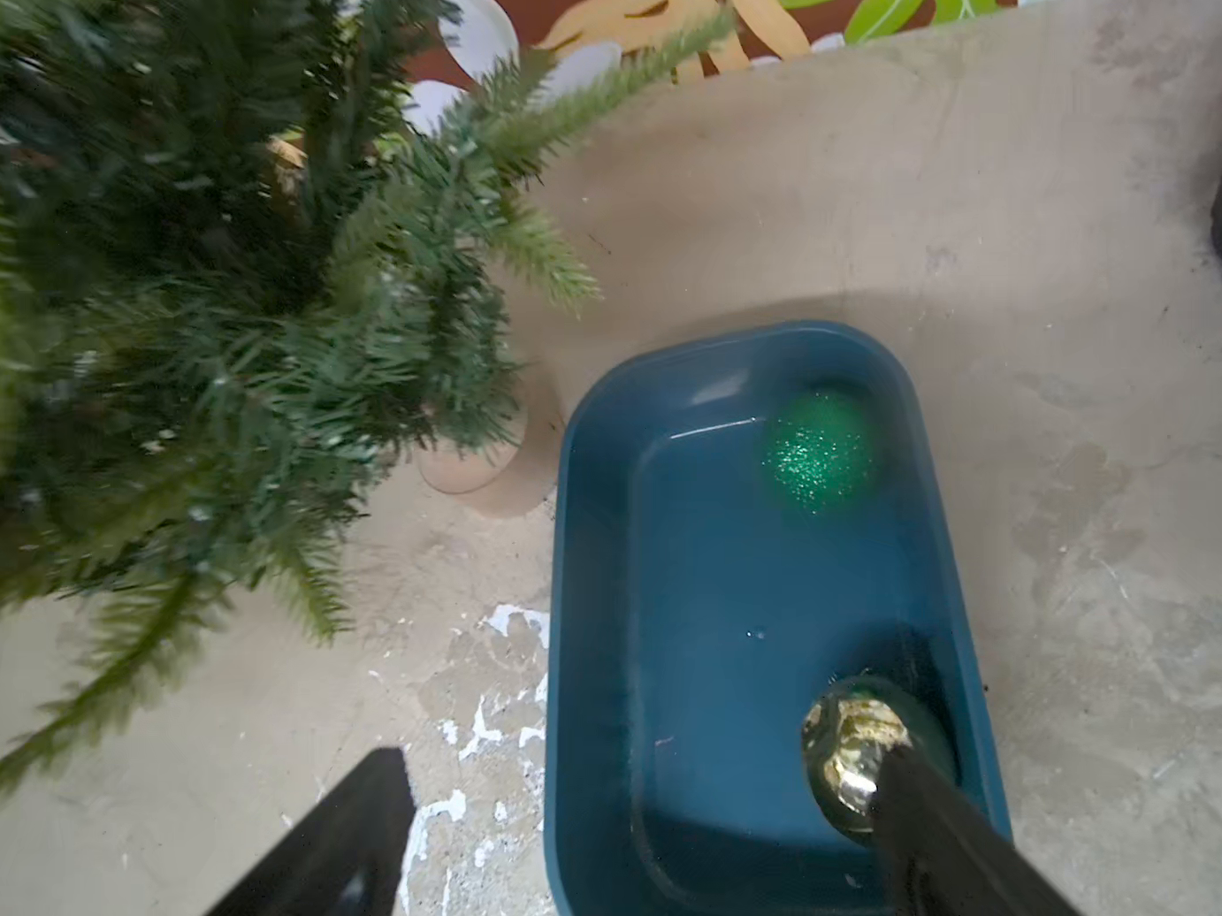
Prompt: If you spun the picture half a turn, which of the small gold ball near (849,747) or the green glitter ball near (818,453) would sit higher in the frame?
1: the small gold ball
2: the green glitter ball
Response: 1: the small gold ball

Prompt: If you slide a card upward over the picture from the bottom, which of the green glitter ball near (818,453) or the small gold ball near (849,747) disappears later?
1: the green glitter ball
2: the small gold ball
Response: 1: the green glitter ball

